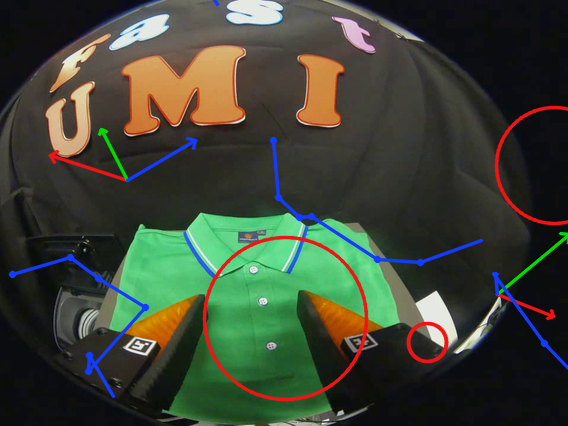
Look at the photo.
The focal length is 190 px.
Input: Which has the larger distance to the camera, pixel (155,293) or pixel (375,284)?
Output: pixel (375,284)
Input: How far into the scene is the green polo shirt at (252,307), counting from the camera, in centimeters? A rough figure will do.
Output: 15
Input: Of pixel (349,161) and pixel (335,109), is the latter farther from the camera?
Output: No
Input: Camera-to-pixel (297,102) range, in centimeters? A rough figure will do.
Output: 47
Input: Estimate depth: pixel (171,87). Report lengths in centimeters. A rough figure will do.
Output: 34
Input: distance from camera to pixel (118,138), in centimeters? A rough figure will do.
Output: 37
